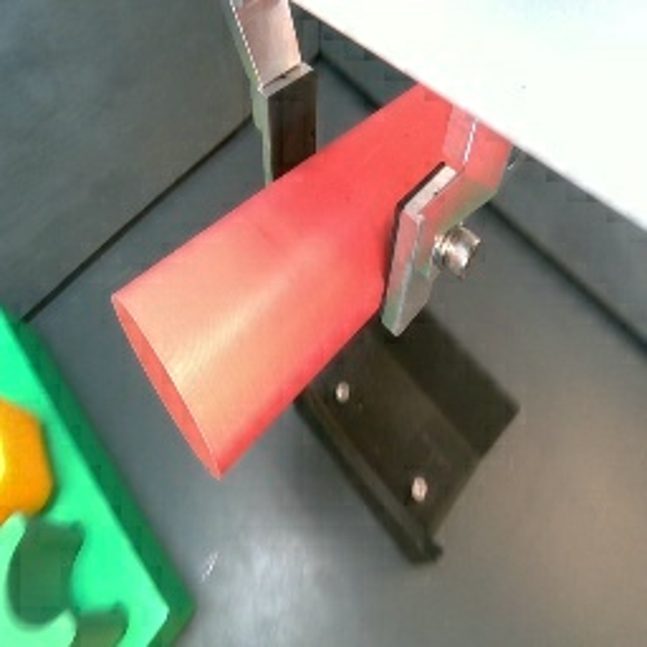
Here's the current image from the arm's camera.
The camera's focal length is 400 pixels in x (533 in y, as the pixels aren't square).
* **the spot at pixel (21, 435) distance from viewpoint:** 0.231 m.
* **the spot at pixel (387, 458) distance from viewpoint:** 0.289 m.
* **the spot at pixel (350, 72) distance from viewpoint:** 0.421 m.
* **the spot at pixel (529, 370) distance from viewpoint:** 0.315 m.
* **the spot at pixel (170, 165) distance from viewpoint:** 0.380 m.
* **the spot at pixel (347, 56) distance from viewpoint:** 0.420 m.
